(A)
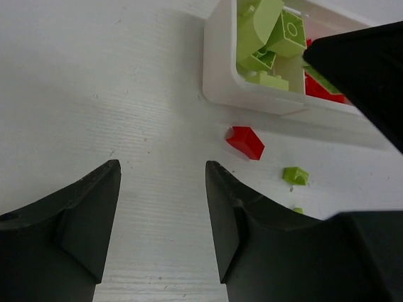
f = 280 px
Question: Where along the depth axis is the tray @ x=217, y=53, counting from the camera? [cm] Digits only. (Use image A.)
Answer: 21.5

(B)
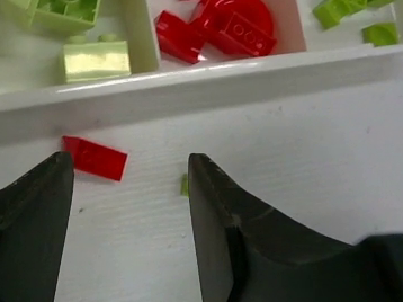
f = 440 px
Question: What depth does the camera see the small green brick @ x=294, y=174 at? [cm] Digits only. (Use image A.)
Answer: 26.2

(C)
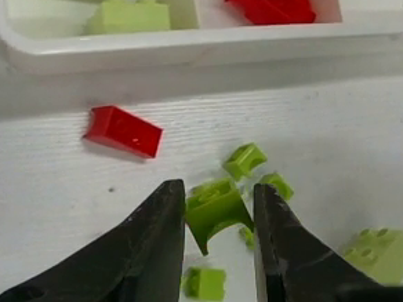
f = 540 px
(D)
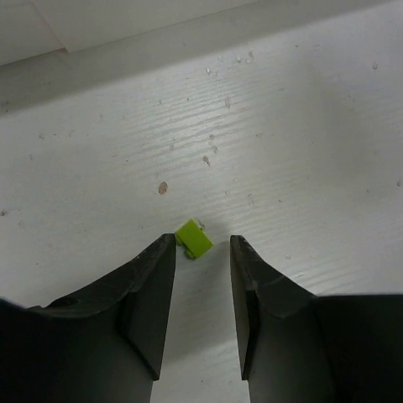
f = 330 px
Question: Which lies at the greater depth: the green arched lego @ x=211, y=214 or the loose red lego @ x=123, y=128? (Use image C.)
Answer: loose red lego

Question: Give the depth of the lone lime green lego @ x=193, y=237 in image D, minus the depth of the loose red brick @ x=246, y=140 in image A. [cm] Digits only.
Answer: -9.0

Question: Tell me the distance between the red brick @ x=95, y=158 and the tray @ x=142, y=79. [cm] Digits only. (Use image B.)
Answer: 6.0

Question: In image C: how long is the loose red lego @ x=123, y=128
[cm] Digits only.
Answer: 3.6

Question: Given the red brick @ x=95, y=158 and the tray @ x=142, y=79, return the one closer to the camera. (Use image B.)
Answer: tray

